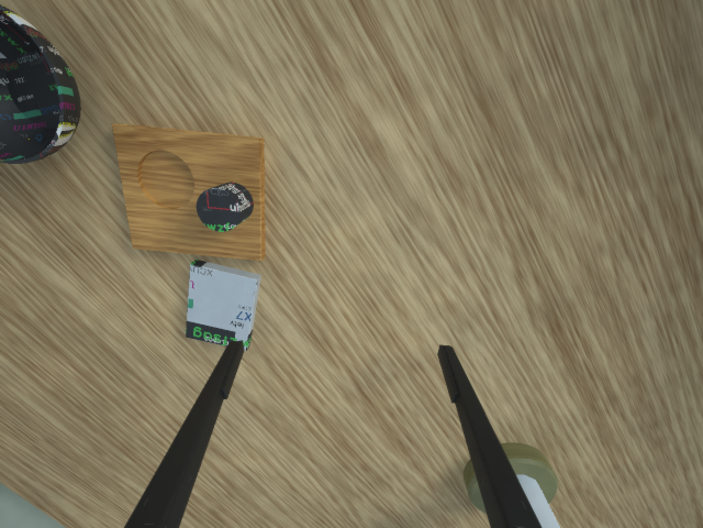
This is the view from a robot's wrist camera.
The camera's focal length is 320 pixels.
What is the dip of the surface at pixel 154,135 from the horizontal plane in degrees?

Roughly 0°.

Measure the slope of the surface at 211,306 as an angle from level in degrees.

Roughly 0°.

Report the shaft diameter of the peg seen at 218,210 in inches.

Roughly 1.1 inches.

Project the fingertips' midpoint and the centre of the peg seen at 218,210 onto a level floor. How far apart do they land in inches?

Roughly 3.8 inches.

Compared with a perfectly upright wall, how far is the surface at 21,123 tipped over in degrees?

Roughly 43°.

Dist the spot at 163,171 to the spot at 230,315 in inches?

Roughly 4.8 inches.

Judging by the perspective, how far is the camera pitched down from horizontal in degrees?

Roughly 68°.

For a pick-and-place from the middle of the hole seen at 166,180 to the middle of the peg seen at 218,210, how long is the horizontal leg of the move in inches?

Roughly 2.0 inches.

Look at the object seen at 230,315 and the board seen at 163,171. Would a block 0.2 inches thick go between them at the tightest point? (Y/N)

Y.

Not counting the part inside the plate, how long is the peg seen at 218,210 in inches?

Roughly 1.1 inches.

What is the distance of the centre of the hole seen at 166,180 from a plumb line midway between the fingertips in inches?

Roughly 5.7 inches.

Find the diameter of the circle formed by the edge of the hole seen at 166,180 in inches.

Roughly 1.6 inches.

